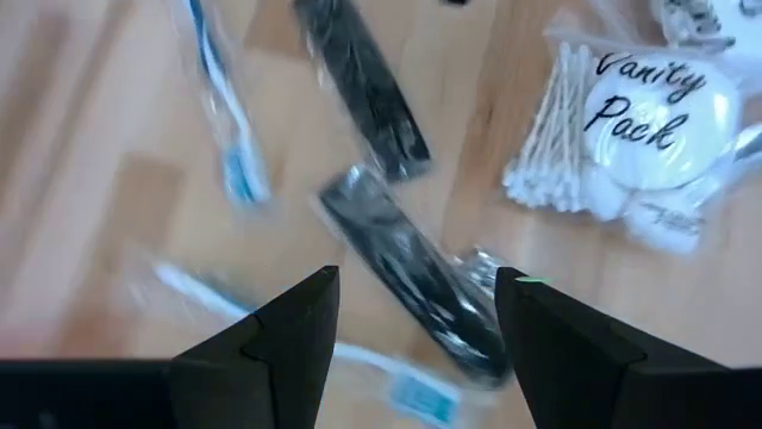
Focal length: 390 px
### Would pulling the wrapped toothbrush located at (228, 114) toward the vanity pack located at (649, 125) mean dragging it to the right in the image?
yes

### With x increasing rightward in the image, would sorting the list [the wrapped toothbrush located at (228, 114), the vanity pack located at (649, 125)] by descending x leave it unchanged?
no

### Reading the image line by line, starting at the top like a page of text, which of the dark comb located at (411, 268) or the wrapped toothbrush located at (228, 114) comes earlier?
the wrapped toothbrush

